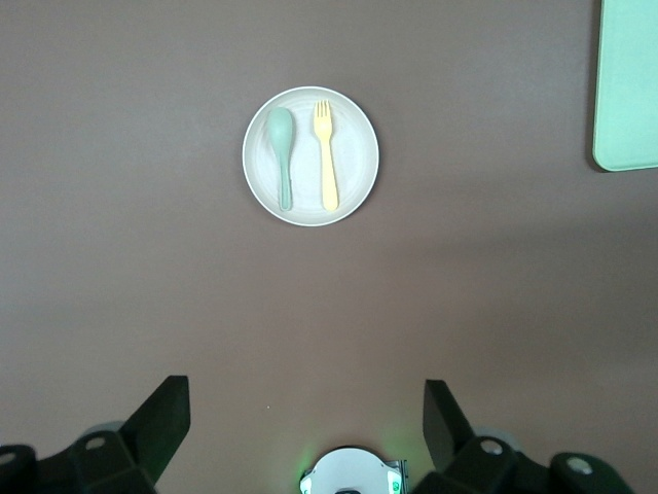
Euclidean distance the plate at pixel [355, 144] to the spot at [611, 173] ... 39 cm
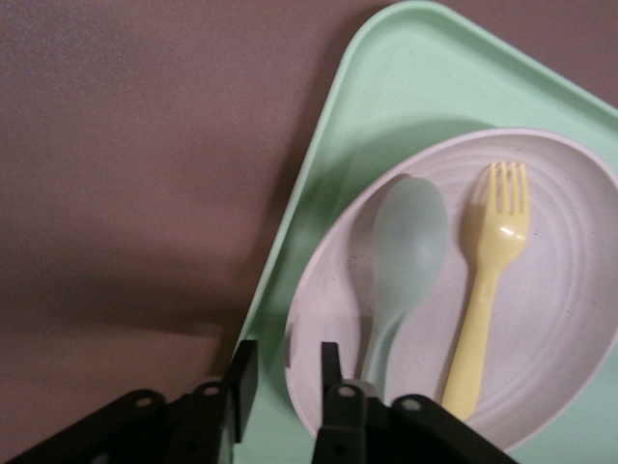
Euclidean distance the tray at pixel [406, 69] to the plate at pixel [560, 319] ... 18 cm
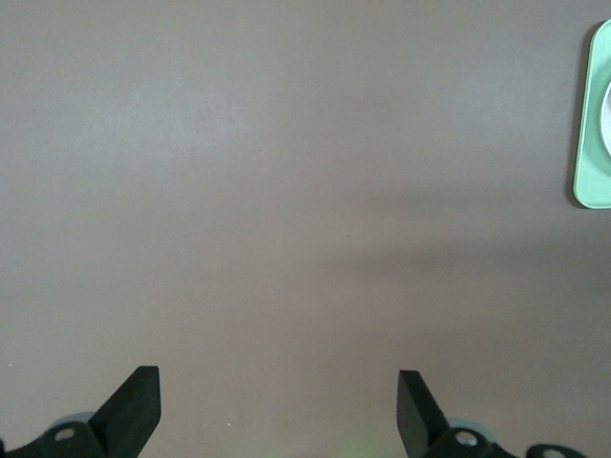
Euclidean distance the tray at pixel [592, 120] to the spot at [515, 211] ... 17 cm
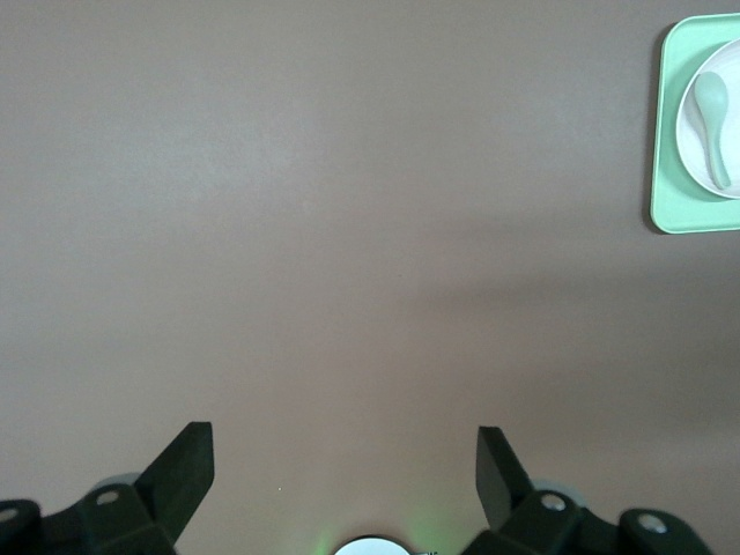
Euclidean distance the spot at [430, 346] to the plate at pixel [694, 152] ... 43 cm
